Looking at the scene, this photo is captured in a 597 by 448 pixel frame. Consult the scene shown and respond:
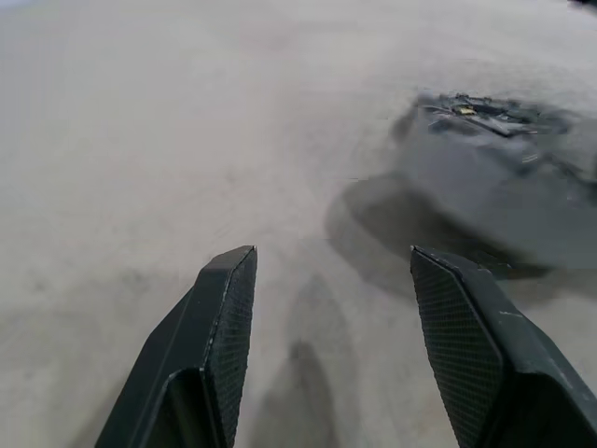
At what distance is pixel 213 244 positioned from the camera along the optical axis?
0.519 feet

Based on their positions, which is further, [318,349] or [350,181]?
[350,181]

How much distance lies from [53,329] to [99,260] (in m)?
0.032

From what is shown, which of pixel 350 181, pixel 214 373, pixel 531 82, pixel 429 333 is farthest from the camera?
pixel 531 82

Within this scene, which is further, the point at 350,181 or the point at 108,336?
the point at 350,181

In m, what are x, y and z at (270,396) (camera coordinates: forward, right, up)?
(0.113, -0.008, -0.053)

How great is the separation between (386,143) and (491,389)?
0.566ft

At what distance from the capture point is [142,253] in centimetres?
15.3

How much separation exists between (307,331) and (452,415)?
6.0 centimetres

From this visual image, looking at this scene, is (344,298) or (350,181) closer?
(344,298)

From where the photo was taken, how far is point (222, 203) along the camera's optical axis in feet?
0.580

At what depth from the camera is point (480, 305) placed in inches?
2.70

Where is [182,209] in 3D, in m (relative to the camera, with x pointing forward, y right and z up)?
(0.173, -0.054, 0.008)

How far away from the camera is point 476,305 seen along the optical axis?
69 mm

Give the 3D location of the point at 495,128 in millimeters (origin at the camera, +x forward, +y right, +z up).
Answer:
(140, 77, 38)

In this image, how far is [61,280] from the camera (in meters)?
0.143

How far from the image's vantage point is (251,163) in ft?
0.660

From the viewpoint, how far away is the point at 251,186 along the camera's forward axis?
18.7cm

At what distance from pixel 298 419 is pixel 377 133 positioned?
16.9 centimetres

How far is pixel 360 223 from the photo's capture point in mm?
168

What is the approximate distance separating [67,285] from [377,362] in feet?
0.391

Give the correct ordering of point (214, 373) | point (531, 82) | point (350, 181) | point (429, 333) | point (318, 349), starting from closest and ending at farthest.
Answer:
point (214, 373)
point (429, 333)
point (318, 349)
point (350, 181)
point (531, 82)

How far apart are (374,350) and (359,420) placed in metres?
0.023
